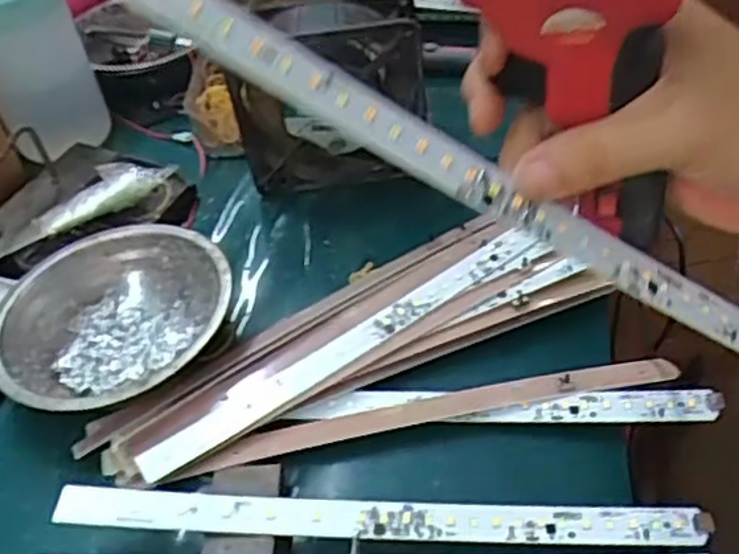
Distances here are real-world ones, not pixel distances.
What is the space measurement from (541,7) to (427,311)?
21.4 cm

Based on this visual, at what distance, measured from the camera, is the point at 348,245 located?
19.93 inches

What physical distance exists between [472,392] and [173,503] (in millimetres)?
153

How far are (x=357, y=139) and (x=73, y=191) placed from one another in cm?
35.1

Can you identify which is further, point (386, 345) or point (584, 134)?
point (386, 345)

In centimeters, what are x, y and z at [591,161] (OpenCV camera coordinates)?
(7.4, -3.8, 25.8)

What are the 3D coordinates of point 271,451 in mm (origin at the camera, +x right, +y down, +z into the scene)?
(-48, 86, 396)

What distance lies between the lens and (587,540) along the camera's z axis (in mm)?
347

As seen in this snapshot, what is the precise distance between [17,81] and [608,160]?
1.501 ft

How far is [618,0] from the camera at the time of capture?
0.780ft

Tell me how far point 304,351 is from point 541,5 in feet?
0.772

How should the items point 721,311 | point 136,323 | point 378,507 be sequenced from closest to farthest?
point 721,311
point 378,507
point 136,323

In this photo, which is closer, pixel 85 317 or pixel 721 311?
pixel 721 311

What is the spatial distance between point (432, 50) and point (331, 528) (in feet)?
1.304

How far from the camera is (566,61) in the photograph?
258mm

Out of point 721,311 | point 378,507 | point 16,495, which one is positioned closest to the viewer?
point 721,311

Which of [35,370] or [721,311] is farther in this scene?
[35,370]

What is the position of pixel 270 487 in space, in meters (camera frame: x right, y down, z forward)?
(-0.045, 0.097, 0.371)

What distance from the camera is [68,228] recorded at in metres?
0.512

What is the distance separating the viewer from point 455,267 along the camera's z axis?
45.0 centimetres

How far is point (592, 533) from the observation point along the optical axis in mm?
348

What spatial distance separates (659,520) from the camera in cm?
34.9

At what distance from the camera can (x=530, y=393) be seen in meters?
0.401
